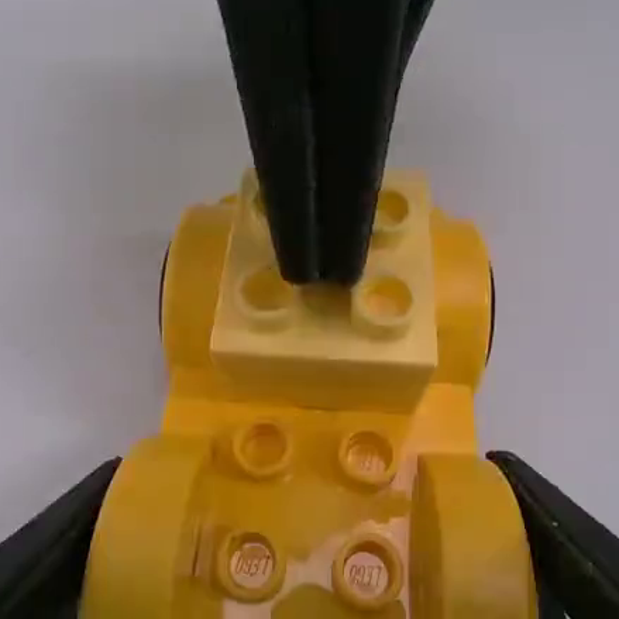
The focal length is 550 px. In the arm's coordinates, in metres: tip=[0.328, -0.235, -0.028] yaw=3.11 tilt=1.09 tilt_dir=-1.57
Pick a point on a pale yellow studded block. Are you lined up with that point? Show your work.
Pale yellow studded block: pixel (325, 368)
Where the gripper would land if it went straight down: (308, 485)
Offset right in the image ≈ 0.004 m
Offset up in the image ≈ 0.008 m
Image right, in the arm's axes = (cos(yaw), sin(yaw)) = (cos(3.11), sin(3.11)) = (-1.000, 0.032)
Image up, in the arm's axes = (-sin(yaw), cos(yaw)) = (-0.032, -1.000)
Move = offset right × image right + offset up × image up = 0.004 × (-1.000, 0.032) + 0.008 × (-0.032, -1.000) = (-0.004, -0.008) m
Goal = tip + move = (0.328, -0.235) + (-0.004, -0.008) = (0.324, -0.243) m
Distance to move = √((-0.004)² + (-0.008)²) = 0.009 m
Lined up (within 0.02 m)? 0.009 < 0.02, so yes
